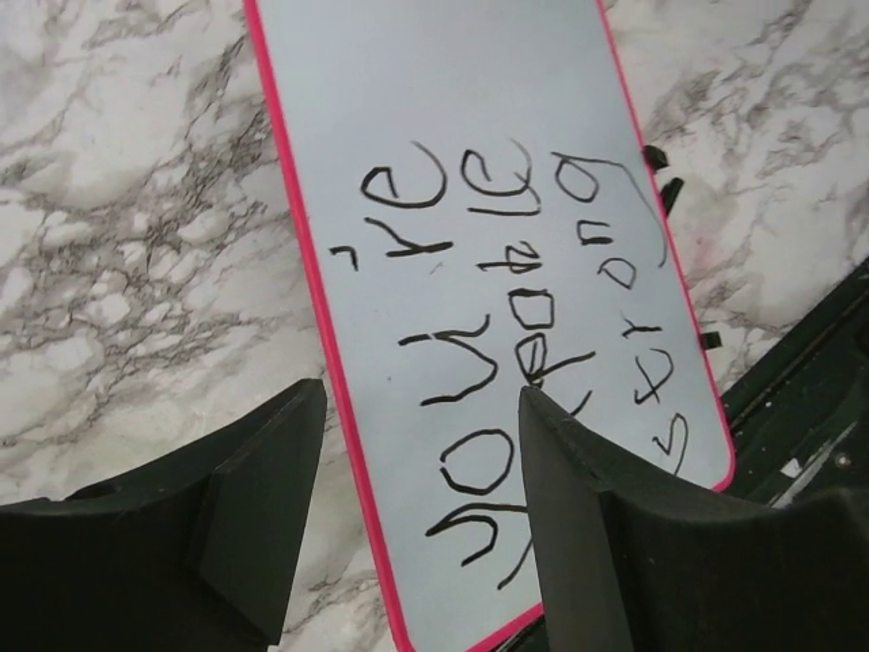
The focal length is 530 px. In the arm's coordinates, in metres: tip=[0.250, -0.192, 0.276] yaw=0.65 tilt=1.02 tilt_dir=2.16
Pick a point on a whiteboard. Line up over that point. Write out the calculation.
Whiteboard: at (484, 238)
Spot straight below the gripper: (404, 402)
Gap right in the picture ≈ 0.045 m
Gap up in the picture ≈ 0.091 m
Picture right, in the arm's axes = (cos(yaw), sin(yaw)) = (cos(0.65), sin(0.65)) = (0.796, 0.605)
Picture up, in the arm's axes = (-sin(yaw), cos(yaw)) = (-0.605, 0.796)
Move = gap right * picture right + gap up * picture up = 0.045 * (0.796, 0.605) + 0.091 * (-0.605, 0.796) = (-0.019, 0.100) m
New position = tip + move = (0.250, -0.192) + (-0.019, 0.100) = (0.231, -0.092) m
Distance to move = sqrt((-0.019)^2 + 0.100^2) = 0.102 m
Lined up before the move (within 0.02 m)? 0.102 >= 0.02, so no
